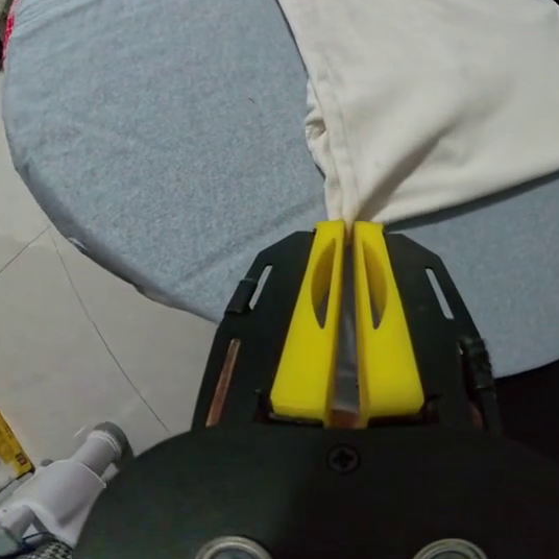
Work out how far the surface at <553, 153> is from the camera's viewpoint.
17.9 cm
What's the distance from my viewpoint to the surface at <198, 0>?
16.7 cm
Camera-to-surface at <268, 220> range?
16.6 cm
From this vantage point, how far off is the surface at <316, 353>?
7.6 cm
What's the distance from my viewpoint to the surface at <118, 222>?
15.9 cm
